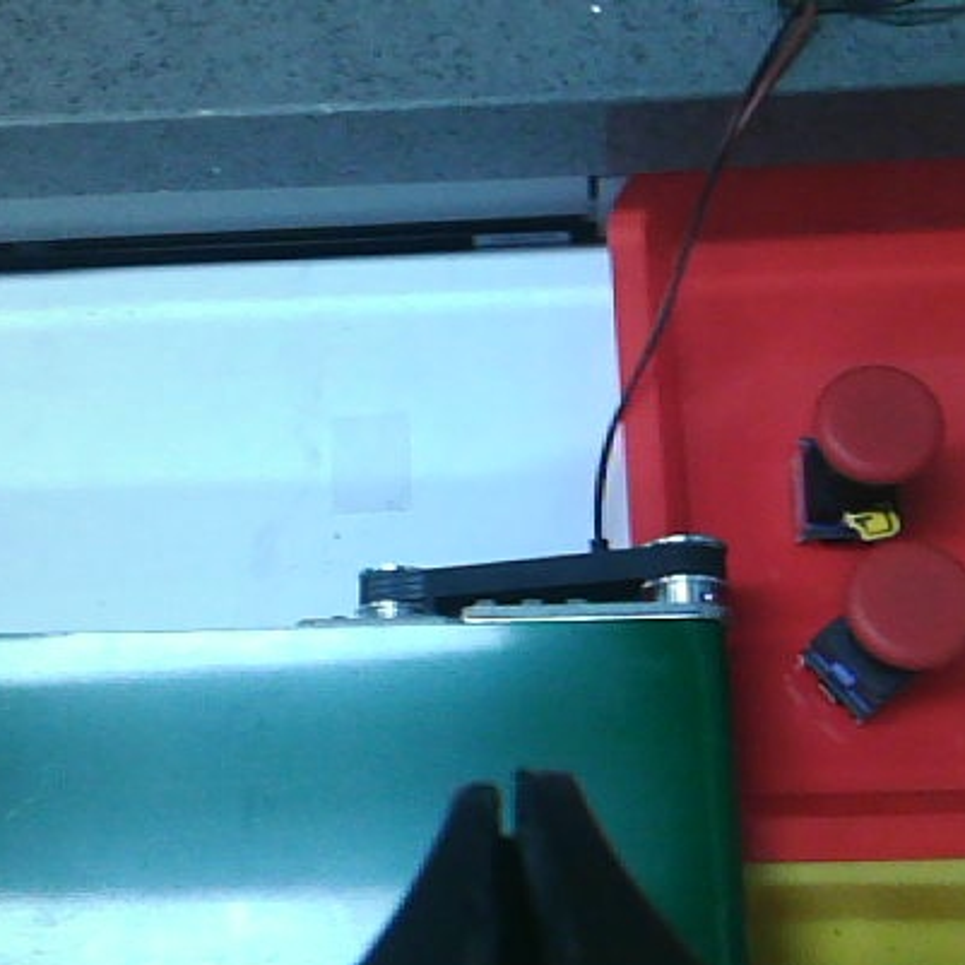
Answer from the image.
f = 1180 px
is the red button seen at (877, 431) thinner than 25 mm across
(A) Yes
(B) No
Answer: B
